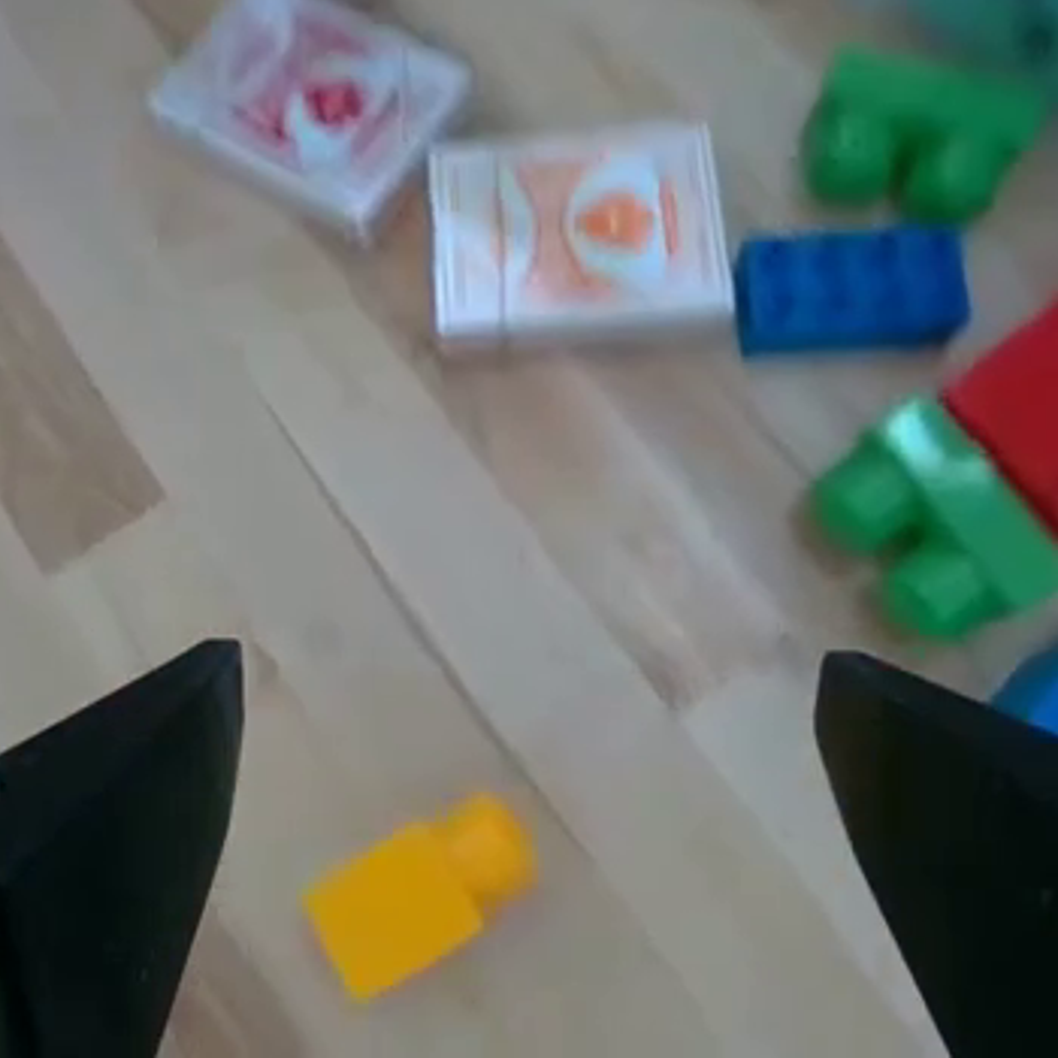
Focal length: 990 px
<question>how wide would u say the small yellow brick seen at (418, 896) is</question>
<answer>Probably around 3.2 centimeters.</answer>
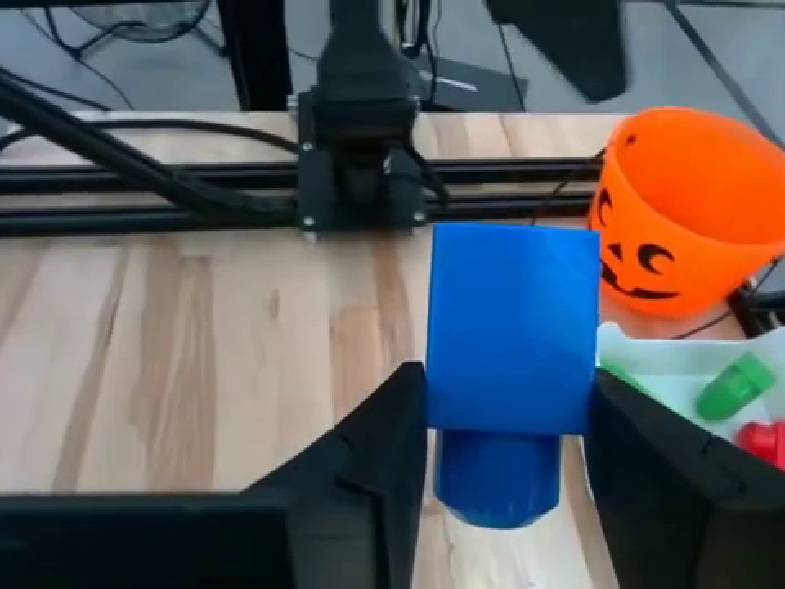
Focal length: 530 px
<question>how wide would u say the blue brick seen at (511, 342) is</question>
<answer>Probably around 3.0 centimeters.</answer>
